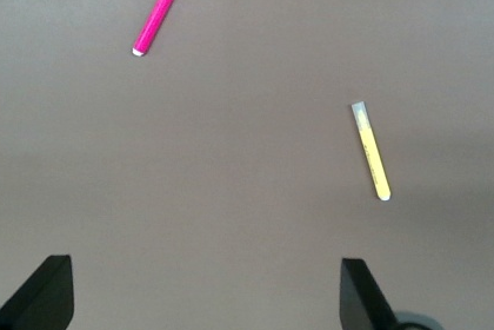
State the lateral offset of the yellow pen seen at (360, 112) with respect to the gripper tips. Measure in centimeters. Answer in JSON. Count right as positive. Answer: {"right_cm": 16.5}
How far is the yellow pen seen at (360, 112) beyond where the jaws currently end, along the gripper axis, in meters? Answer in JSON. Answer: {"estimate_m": 0.414}
